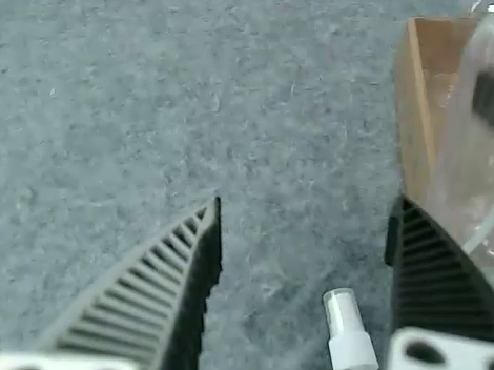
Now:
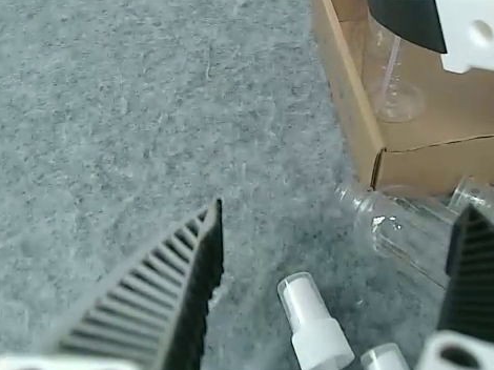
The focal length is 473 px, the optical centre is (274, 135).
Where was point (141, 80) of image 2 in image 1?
[233, 83]
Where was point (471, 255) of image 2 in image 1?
on the gripper
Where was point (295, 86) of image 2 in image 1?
[367, 120]
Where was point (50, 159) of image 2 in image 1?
[148, 138]
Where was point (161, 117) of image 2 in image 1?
[246, 121]
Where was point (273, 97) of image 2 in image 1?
[346, 126]
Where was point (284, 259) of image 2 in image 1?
[332, 272]
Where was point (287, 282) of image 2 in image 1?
[333, 293]
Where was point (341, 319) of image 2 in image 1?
[371, 334]
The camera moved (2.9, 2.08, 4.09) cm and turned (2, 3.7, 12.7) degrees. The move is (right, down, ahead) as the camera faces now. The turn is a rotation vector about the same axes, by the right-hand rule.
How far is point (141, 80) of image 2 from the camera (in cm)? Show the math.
In image 1: (233, 83)
Lens distortion: small
Corrected for the turn = (233, 83) rotated by (-2, -3.7, -12.7) degrees = (194, 113)
Shift in x = 194 − 141 = 53 px
Pixels from centre = 194 − 274 = -80 px
Depth = (focal length × move right − pixels from centre × move ahead) / shift = (473 × 2.9 − (-80) × 4.09) / 53 = (1371.7 − (-327.2)) / 53 = 1698.9 / 53 = 32.1 cm
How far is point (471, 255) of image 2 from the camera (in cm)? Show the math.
In image 1: it moves with the camera, so can't triangulate
Depth by eye ≈ 9.9 cm
